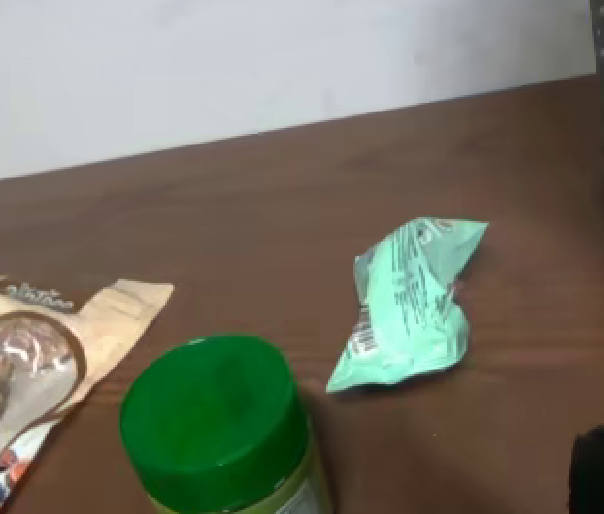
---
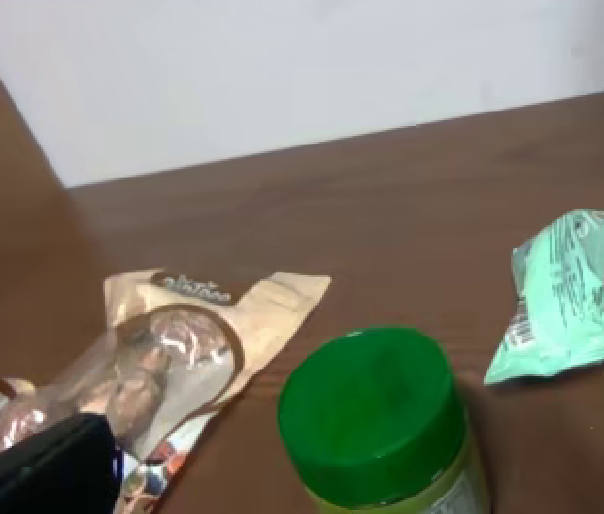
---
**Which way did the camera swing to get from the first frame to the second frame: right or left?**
Left.

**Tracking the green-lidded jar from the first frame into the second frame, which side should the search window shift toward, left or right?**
Right.

